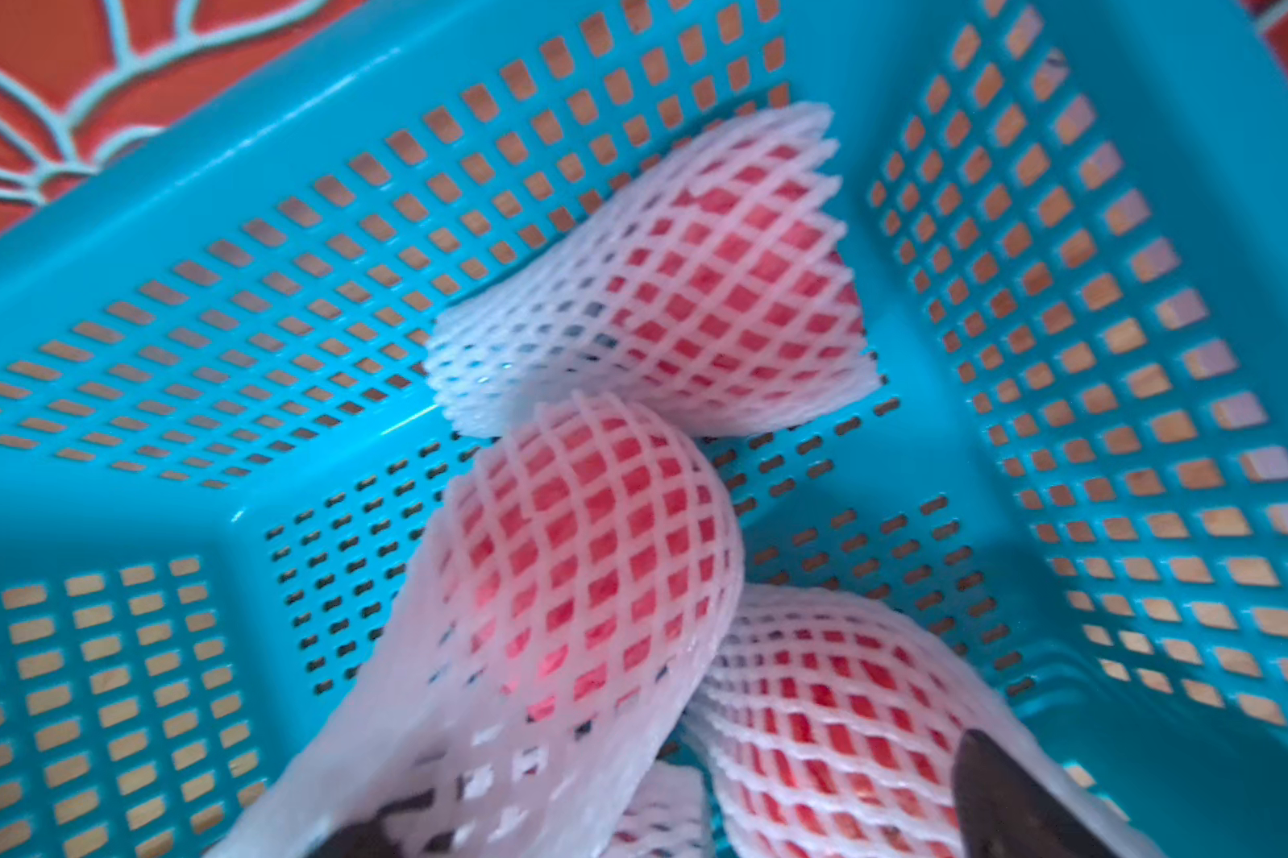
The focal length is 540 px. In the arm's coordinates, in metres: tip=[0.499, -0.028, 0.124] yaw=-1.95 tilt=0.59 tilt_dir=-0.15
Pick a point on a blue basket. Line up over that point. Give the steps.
Blue basket: pixel (1155, 478)
Spot straight below the gripper: (741, 681)
Gap right in the picture: about 0.095 m
Gap up in the picture: about 0.050 m
Picture right, in the arm's axes = (cos(yaw), sin(yaw)) = (cos(-1.95), sin(-1.95)) = (-0.370, -0.929)
Picture up, in the arm's axes = (-sin(yaw), cos(yaw)) = (0.929, -0.370)
Move = gap right * picture right + gap up * picture up = 0.095 * (-0.370, -0.929) + 0.050 * (0.929, -0.370) = (0.011, -0.107) m
Goal = tip + move = (0.499, -0.028) + (0.011, -0.107) = (0.510, -0.135) m
Length of the move = sqrt(0.011^2 + (-0.107)^2) = 0.108 m
Lined up to begin with (within 0.02 m)? 0.108 >= 0.02, so no
